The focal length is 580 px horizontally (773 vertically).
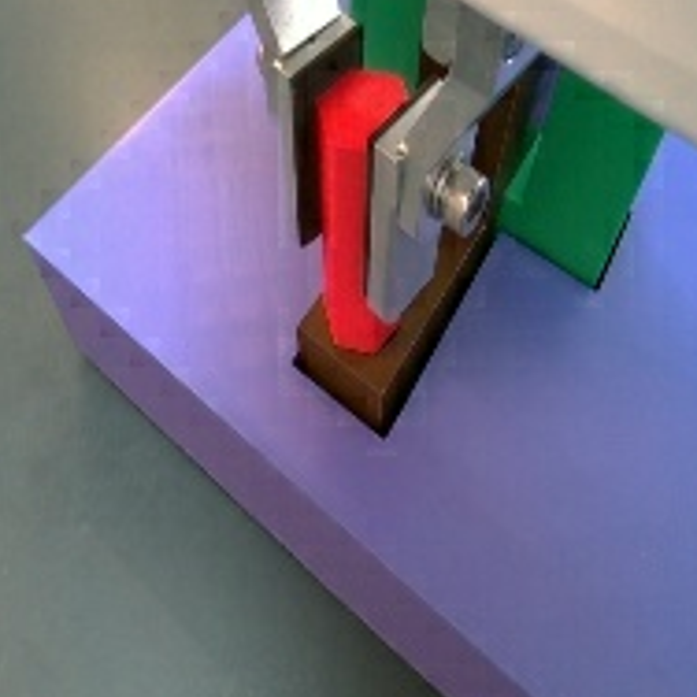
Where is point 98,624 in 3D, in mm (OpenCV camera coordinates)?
(-85, 71, 191)

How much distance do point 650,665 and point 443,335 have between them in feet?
0.286

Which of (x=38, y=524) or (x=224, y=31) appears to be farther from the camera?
(x=224, y=31)

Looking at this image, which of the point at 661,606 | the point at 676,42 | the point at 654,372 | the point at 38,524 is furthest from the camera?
the point at 38,524

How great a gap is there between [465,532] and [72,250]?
143 mm

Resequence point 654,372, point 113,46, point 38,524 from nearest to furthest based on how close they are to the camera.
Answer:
point 654,372 < point 38,524 < point 113,46

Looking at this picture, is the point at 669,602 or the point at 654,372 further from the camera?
the point at 654,372

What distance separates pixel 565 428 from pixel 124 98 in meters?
0.255

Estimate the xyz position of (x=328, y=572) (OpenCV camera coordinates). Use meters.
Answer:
(-0.007, 0.054, 0.185)

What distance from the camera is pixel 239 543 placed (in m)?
0.205

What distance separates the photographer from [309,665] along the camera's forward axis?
18.8 cm

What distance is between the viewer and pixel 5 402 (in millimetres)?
225

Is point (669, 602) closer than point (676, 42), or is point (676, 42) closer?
point (676, 42)

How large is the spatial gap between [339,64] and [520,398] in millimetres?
89

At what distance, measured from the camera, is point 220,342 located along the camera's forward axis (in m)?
0.177

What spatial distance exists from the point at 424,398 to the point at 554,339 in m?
0.045

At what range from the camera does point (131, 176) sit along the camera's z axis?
0.206 m

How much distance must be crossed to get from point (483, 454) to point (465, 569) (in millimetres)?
26

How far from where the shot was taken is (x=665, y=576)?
5.96 inches

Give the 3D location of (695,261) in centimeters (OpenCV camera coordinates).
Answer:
(11.7, -2.2, 19.8)

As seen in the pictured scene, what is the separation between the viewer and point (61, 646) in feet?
0.615

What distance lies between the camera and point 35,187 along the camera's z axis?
0.275 m

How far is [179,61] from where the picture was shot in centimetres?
31.9
